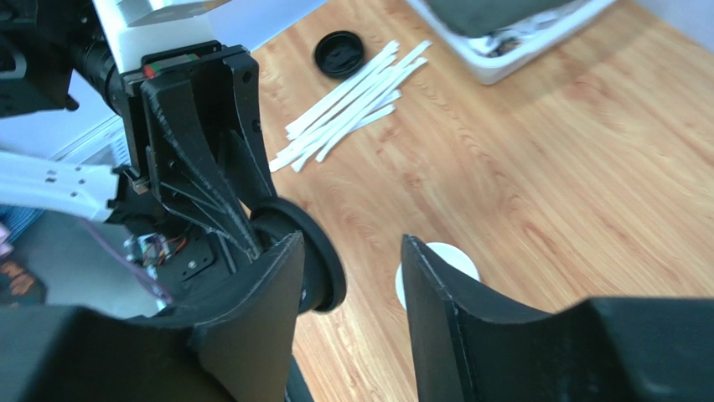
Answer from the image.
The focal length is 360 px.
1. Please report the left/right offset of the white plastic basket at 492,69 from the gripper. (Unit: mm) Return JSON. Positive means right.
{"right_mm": 176}
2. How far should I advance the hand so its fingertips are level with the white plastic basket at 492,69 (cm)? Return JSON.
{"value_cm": 33.3}
